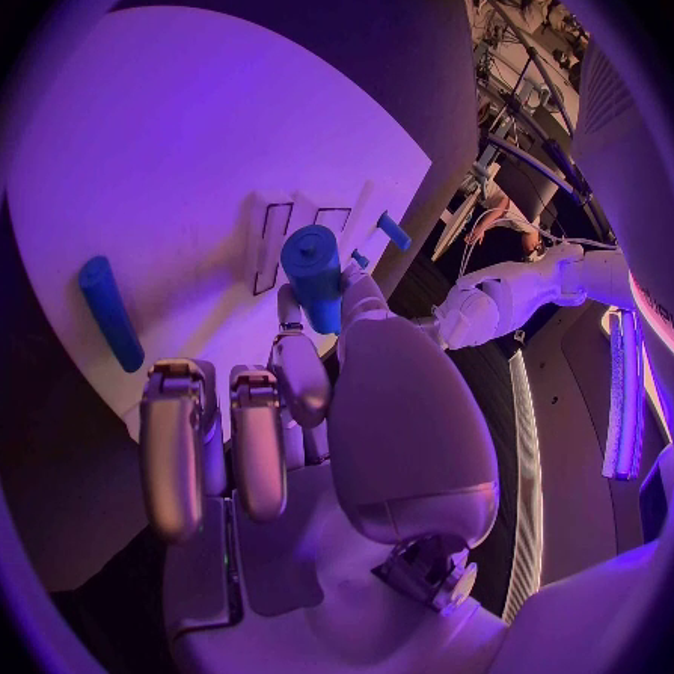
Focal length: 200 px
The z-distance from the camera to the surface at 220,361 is 16.2 centimetres.
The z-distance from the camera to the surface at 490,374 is 182.0 centimetres.
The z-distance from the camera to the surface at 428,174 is 27.0 centimetres.
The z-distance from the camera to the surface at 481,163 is 82.2 centimetres.
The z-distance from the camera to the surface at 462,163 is 37.1 centimetres.
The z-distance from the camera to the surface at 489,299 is 29.1 centimetres.
